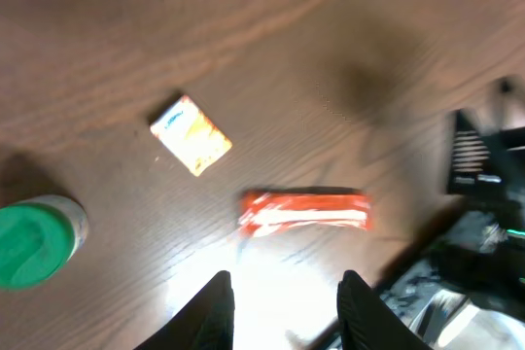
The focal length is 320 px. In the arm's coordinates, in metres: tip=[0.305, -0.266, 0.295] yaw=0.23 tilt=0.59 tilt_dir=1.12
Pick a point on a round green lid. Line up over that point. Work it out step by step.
Round green lid: pixel (26, 237)
Going straight down, the gripper lands at: (191, 200)
Error right in the picture ≈ -0.136 m
Error up in the picture ≈ -0.020 m
Picture right, in the arm's axes = (cos(yaw), sin(yaw)) = (cos(0.23), sin(0.23)) = (0.974, 0.228)
Picture up, in the arm's axes = (-sin(yaw), cos(yaw)) = (-0.228, 0.974)
Move = error right × picture right + error up × picture up = -0.136 × (0.974, 0.228) + (-0.020) × (-0.228, 0.974) = (-0.128, -0.050) m
Target = tip + move = (0.305, -0.266) + (-0.128, -0.050) = (0.177, -0.316) m
Length of the move = √((-0.128)² + (-0.050)²) = 0.137 m
Lined up already (within 0.02 m)? 0.137 ≥ 0.02, so no
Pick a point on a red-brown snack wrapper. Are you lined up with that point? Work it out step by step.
Red-brown snack wrapper: pixel (274, 212)
Going straight down, the gripper lands at: (191, 200)
Error right in the picture ≈ 0.105 m
Error up in the picture ≈ -0.017 m
Picture right, in the arm's axes = (cos(yaw), sin(yaw)) = (cos(0.23), sin(0.23)) = (0.974, 0.228)
Picture up, in the arm's axes = (-sin(yaw), cos(yaw)) = (-0.228, 0.974)
Move = error right × picture right + error up × picture up = 0.105 × (0.974, 0.228) + (-0.017) × (-0.228, 0.974) = (0.106, 0.007) m
Target = tip + move = (0.305, -0.266) + (0.106, 0.007) = (0.411, -0.259) m
Length of the move = √(0.106² + 0.007²) = 0.106 m
Lined up (within 0.02 m)? 0.106 ≥ 0.02, so no
